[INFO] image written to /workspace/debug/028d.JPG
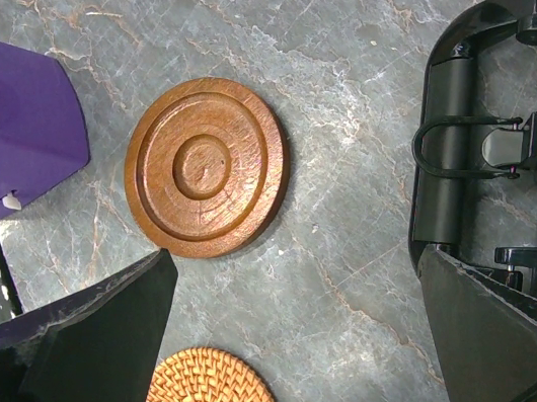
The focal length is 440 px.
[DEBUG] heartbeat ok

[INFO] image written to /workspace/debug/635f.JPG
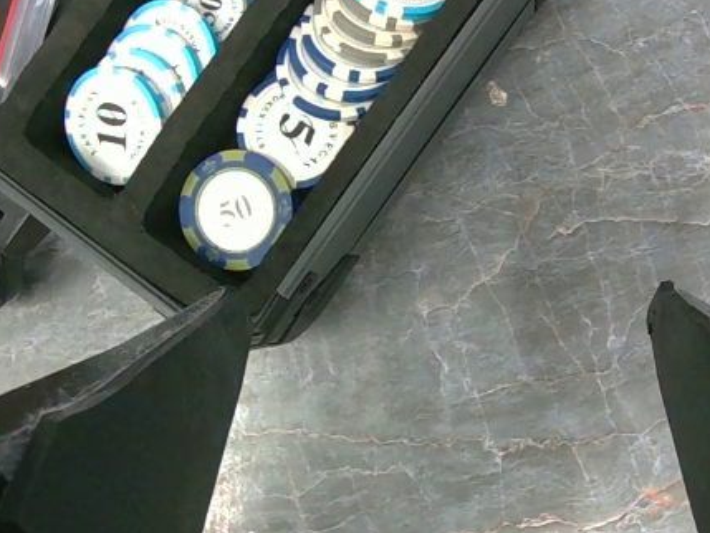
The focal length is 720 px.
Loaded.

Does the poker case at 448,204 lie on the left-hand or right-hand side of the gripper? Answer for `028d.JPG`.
The answer is right.
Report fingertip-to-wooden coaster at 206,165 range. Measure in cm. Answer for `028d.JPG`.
My estimate: 14cm.
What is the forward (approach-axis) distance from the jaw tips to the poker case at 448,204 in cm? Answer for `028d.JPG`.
Something like 5cm.
